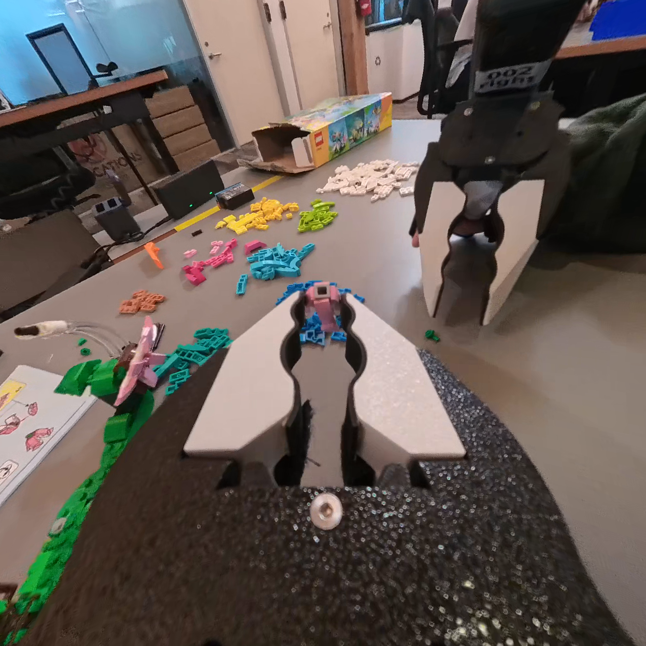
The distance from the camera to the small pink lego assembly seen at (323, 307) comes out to 14 cm.
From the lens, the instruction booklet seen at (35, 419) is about 23 cm away.
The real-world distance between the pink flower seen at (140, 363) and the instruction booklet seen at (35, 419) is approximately 16 cm.
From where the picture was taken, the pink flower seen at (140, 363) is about 17 cm away.
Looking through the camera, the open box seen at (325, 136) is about 51 cm away.
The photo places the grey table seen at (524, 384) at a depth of 18 cm.
